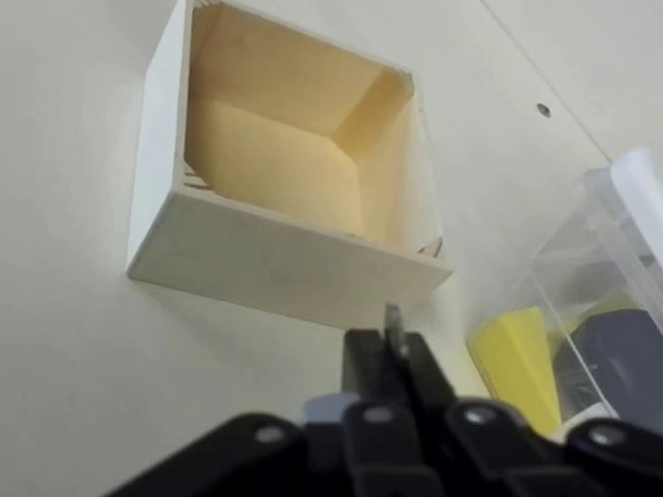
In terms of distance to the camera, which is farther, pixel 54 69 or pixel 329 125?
pixel 329 125

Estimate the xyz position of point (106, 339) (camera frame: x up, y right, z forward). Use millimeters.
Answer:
(-37, -92, 303)

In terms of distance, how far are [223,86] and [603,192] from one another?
0.194 meters

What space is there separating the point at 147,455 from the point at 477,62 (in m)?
0.414

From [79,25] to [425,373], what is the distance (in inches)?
12.80

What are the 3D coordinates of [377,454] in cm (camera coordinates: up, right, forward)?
(-3.1, 0.7, 11.4)

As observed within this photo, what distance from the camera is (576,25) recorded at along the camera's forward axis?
60.6 cm

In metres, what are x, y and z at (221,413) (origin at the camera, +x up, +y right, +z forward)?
(-0.068, -0.045, 0.312)

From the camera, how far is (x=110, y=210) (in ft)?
1.121

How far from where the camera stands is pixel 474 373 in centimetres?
40.0

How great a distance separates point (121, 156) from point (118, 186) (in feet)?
0.060

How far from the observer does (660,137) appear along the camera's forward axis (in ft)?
1.895

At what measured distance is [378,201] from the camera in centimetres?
41.1

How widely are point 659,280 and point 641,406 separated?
0.192 feet

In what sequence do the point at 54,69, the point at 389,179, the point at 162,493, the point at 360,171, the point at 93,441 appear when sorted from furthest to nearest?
the point at 360,171 > the point at 389,179 > the point at 54,69 > the point at 93,441 > the point at 162,493

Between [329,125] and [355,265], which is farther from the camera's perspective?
[329,125]

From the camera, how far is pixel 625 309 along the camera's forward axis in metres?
0.333

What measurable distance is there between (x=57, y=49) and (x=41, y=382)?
185 mm

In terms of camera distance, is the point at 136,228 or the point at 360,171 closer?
the point at 136,228

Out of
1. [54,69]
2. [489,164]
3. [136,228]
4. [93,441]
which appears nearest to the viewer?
[93,441]

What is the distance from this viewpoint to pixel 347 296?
0.350 meters

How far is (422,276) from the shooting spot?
1.122 ft

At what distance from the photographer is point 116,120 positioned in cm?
37.5
